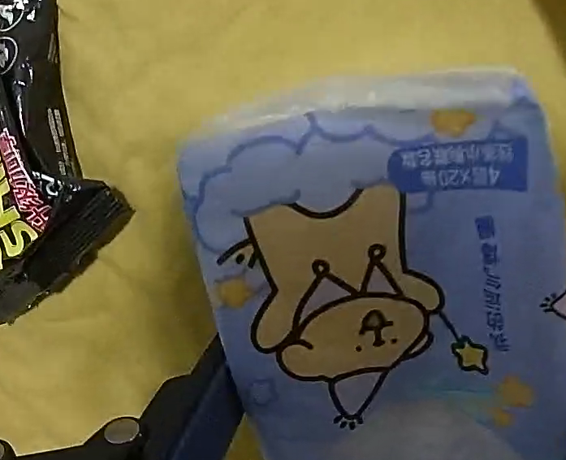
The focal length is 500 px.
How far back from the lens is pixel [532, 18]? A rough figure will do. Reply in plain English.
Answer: Measured from the camera, pixel [532, 18] is 4 inches away.
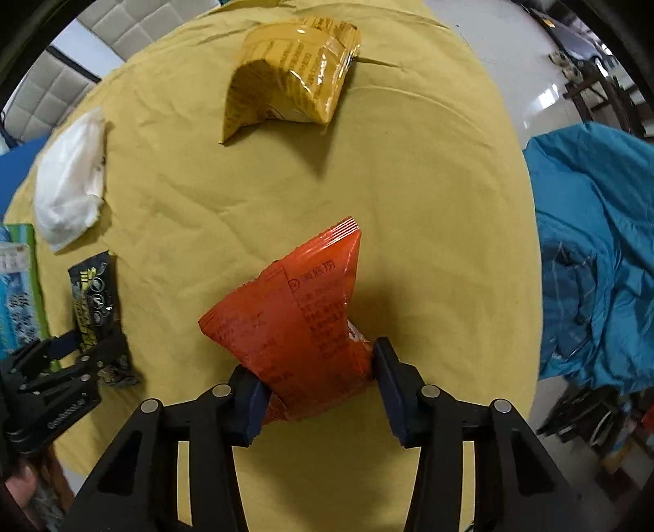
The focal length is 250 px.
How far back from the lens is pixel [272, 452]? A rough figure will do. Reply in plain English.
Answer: Measured from the camera, pixel [272, 452] is 6 inches away.
